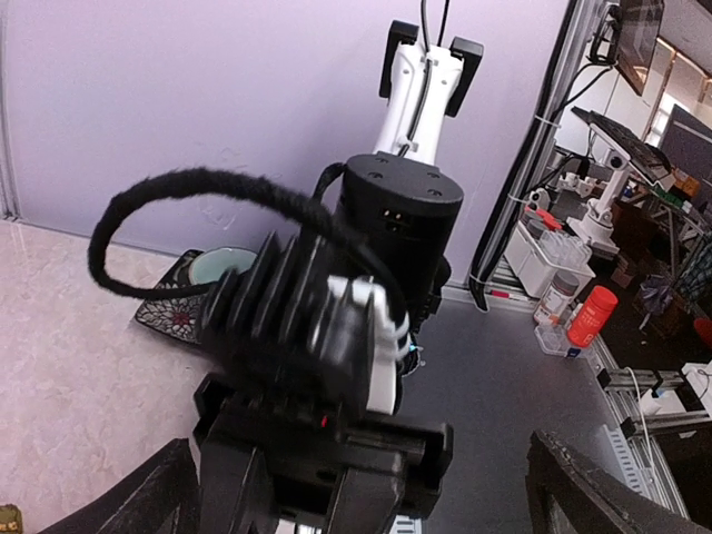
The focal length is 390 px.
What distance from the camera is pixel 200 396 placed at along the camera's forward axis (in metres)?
0.14

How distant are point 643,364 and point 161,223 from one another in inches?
106.67

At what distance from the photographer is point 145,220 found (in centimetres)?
68.8

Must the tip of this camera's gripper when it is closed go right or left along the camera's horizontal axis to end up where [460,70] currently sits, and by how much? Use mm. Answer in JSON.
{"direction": "right", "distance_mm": 92}

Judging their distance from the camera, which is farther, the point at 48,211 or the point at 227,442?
the point at 48,211

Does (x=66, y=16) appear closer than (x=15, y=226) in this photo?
Yes

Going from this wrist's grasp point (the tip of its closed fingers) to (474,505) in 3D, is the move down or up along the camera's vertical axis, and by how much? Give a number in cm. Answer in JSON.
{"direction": "down", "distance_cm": 22.3}

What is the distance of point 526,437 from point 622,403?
0.830ft

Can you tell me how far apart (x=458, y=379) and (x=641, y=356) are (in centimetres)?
236.4

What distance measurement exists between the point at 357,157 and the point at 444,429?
0.411 feet

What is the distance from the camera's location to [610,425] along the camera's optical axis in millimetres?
516

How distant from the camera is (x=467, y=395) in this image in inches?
20.68

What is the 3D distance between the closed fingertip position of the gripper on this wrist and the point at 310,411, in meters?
0.02

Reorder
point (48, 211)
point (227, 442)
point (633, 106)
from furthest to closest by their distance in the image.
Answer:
point (633, 106) → point (48, 211) → point (227, 442)

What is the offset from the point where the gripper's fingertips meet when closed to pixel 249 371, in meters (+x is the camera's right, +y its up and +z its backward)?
(-0.024, 0.029, 0.014)

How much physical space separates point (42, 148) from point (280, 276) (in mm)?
844

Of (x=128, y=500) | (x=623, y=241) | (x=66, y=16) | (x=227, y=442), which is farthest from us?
(x=623, y=241)

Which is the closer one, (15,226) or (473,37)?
(473,37)

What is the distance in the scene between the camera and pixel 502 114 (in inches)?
22.74

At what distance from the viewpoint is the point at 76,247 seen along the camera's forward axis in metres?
0.58

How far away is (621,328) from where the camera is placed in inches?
91.59

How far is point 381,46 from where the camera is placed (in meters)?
0.52

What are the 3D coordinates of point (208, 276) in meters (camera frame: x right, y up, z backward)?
(-0.205, -0.012, -0.517)

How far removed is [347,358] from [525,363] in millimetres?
625

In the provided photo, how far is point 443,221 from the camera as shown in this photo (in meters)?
0.16

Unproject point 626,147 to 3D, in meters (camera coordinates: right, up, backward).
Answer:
(0.396, 0.176, -0.465)

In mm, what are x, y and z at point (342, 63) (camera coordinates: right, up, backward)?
(-23, 307, -540)
